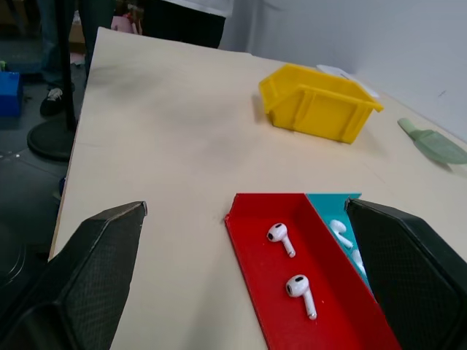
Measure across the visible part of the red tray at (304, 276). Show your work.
Real size ~ 8.3 cm
Edges: (249, 295), (349, 261)
Apparent size = sqrt((349 - 249)**2 + (295 - 261)**2) = 106 px
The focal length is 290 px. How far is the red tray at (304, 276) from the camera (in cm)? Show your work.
Depth = focal length * real size / apparent size = 290 * 8.3 / 106 = 22.7 cm
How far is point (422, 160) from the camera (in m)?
0.559
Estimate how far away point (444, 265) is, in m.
0.061
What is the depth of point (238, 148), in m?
0.404
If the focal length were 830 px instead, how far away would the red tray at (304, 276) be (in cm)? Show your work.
Depth = focal length * real size / apparent size = 830 * 8.3 / 106 = 65.0 cm
